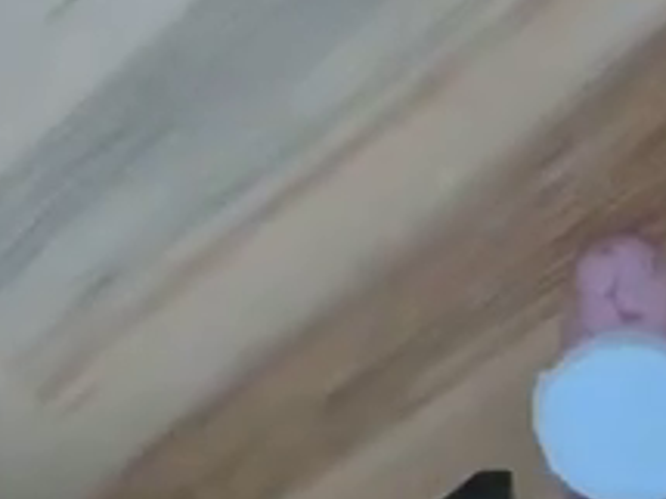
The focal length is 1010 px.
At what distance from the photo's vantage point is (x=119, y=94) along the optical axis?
0.685ft

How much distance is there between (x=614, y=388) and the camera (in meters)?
0.127

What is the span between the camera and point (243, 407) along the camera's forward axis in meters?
0.225

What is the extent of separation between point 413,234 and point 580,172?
36 mm

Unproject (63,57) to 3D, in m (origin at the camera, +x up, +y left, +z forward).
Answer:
(0.035, 0.048, 0.209)

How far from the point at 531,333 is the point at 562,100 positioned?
48 mm

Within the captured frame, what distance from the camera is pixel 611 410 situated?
0.417 feet

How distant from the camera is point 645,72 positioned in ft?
0.594

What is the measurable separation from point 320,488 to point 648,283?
3.68 inches

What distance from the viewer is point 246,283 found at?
215 mm

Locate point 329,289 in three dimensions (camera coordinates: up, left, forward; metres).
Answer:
(-0.008, 0.000, 0.211)

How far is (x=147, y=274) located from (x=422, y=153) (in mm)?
63

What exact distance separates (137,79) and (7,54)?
2.4cm

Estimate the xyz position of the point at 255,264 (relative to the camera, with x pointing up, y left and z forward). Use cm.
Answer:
(-0.3, 1.4, 21.3)

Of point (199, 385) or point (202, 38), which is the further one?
point (199, 385)

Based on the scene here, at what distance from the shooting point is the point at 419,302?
0.207m

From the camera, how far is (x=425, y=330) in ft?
0.685

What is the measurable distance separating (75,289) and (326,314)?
2.03 inches

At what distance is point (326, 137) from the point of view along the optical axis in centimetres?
20.1
